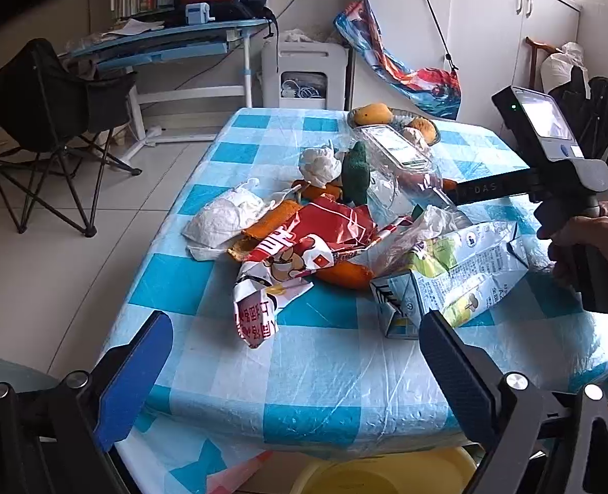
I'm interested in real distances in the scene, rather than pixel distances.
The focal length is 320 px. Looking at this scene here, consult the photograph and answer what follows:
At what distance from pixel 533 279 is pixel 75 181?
1.577 meters

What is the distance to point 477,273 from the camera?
0.651ft

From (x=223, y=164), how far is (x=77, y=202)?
29.31 inches

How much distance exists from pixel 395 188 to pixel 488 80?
135.2 cm

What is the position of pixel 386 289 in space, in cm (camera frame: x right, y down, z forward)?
(5.1, 2.7, 19.2)

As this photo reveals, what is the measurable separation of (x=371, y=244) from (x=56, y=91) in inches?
36.86

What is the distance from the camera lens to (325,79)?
1202 mm

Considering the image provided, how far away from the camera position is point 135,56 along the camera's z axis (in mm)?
905

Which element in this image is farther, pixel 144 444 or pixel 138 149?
pixel 138 149

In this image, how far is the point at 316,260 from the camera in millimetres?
161

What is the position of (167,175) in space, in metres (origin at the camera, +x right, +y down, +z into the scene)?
(-0.562, -0.291, 1.201)

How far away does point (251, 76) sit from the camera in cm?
123.6

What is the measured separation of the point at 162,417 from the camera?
0.170m

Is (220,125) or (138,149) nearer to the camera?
(138,149)

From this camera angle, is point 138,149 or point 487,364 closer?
point 487,364

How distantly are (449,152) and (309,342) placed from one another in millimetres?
371

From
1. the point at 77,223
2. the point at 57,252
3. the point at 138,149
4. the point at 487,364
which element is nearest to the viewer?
the point at 487,364

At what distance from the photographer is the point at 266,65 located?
114.3 centimetres

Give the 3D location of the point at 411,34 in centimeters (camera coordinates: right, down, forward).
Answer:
(45.2, -86.1, 103.2)

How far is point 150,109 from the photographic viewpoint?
1460mm

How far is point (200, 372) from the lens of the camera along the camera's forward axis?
174mm

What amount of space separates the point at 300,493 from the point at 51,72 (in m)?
1.027

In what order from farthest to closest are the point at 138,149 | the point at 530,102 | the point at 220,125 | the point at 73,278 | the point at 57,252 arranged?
the point at 220,125 > the point at 138,149 > the point at 57,252 > the point at 73,278 > the point at 530,102
